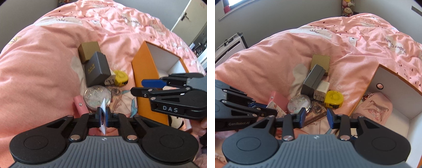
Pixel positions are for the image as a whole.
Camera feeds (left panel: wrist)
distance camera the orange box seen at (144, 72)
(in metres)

0.267 metres.

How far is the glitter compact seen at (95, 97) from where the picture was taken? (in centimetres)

25.0 centimetres.

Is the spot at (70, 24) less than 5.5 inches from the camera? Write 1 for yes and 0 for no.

0

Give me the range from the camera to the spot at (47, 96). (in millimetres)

137 millimetres.

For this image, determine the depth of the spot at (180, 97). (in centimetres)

9.8 centimetres.

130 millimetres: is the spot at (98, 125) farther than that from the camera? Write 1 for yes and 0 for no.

0

